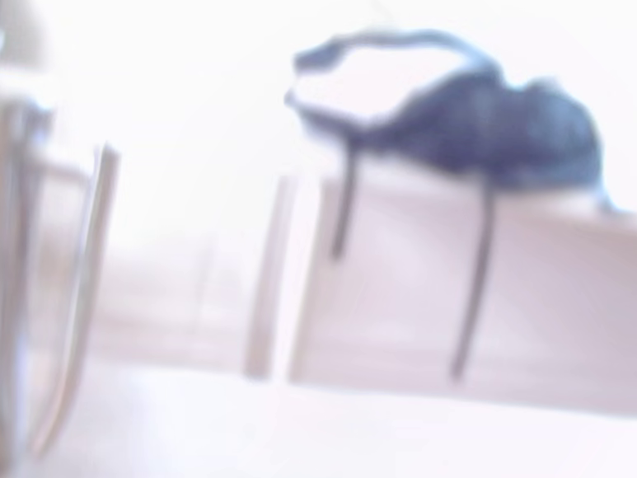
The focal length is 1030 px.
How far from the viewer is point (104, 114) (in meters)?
1.919

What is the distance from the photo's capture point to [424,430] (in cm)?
59.0

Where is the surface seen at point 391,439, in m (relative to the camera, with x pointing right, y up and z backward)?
(0.041, -0.114, -0.572)

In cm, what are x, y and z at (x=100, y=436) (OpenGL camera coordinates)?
(-11.8, -10.2, -52.0)

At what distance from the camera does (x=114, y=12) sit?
6.088 feet

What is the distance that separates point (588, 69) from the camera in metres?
1.893

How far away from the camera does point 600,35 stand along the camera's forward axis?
73.62 inches

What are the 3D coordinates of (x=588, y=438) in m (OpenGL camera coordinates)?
(0.168, -0.124, -0.614)

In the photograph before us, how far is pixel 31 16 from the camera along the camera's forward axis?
1850 millimetres

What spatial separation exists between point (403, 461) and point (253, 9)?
1.429 meters

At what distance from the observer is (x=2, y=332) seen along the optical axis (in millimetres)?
451

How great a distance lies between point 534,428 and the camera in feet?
2.031

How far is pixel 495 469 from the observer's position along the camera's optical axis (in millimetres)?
557
